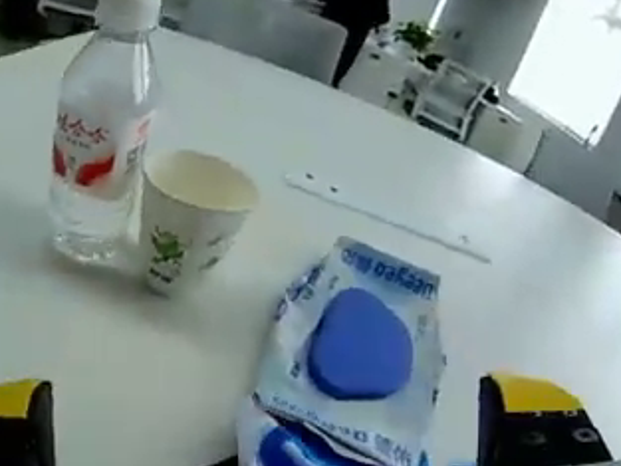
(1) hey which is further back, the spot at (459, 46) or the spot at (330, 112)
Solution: spot at (459, 46)
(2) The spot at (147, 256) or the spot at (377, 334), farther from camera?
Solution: spot at (377, 334)
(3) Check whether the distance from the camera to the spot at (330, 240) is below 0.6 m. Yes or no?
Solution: Yes
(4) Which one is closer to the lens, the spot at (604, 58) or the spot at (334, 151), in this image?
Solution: spot at (334, 151)
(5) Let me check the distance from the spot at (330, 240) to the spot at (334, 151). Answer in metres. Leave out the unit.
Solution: 0.245
